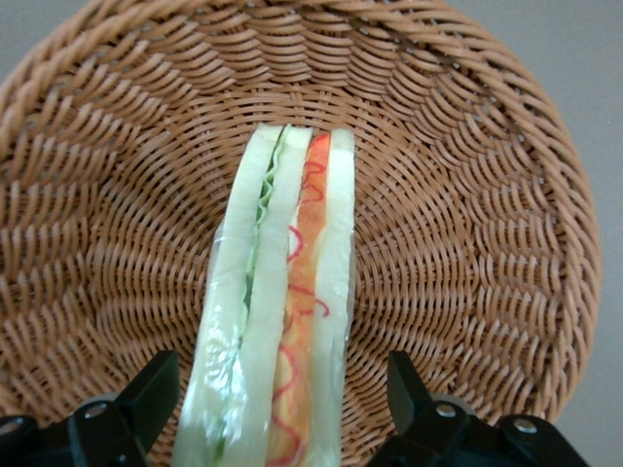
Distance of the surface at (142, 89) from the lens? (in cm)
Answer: 17.3 cm.
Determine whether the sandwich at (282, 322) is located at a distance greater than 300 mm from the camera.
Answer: No.
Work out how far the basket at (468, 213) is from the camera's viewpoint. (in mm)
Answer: 206 mm.
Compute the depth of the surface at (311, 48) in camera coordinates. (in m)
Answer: 0.168 m.
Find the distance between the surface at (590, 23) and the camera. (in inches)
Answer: 7.8 in.
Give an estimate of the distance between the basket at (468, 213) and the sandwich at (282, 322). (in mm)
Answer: 131 mm.
